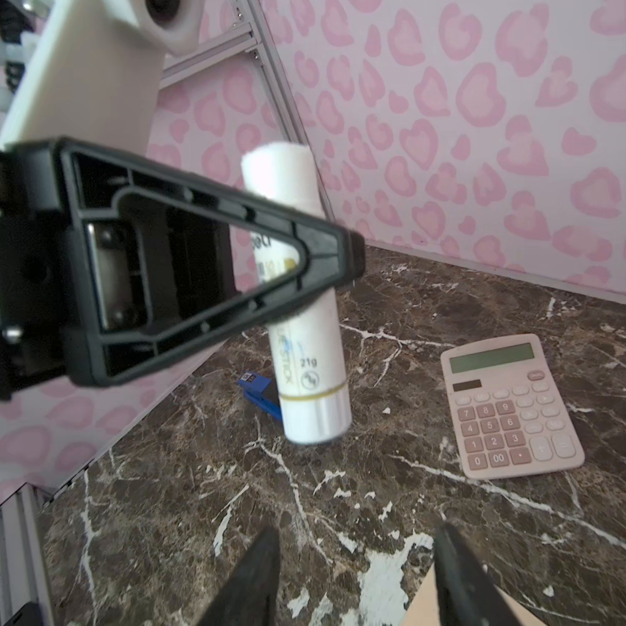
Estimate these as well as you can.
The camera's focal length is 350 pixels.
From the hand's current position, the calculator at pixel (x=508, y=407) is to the right.
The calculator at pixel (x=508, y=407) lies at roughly 39.4 centimeters from the camera.
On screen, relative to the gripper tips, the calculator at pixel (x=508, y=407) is higher.
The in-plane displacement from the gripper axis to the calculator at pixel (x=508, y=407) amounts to 17.8 centimeters right and 17.7 centimeters down.
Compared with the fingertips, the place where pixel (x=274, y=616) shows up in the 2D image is lower.
